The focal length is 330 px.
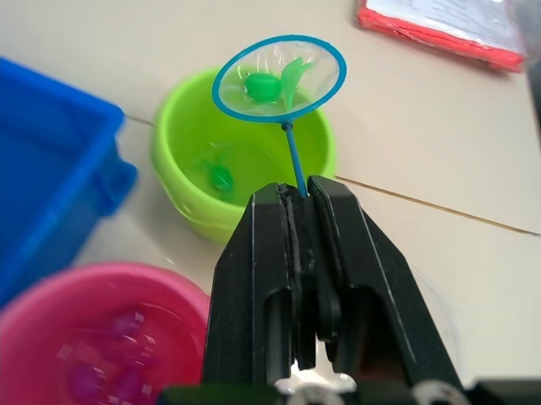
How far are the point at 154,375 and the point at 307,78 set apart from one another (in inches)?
7.56

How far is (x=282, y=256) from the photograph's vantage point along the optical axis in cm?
6.1

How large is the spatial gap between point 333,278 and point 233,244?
0.068 ft

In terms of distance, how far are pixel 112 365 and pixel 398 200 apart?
261mm

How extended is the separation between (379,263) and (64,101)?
0.21 m

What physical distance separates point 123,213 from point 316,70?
0.571 ft

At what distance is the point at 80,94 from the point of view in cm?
19.7

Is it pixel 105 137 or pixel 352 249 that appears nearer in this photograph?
pixel 352 249

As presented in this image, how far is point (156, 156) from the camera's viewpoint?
195 millimetres

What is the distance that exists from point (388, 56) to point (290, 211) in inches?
15.21

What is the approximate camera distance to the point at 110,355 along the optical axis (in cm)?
19.2

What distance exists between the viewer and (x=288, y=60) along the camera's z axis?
7.37 inches

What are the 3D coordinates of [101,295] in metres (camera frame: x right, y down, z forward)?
(-0.089, 0.051, 0.174)

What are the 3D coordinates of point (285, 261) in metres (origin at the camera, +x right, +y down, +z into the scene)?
(0.003, 0.011, 0.060)

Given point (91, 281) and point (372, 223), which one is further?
point (91, 281)

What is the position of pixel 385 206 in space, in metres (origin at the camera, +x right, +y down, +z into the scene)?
(0.106, 0.006, 0.304)

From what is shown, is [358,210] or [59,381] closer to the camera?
[358,210]

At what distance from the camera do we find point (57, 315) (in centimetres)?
16.2

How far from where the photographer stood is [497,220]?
32.4 centimetres

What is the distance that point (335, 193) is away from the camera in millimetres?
75

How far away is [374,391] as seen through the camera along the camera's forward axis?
0.181 feet
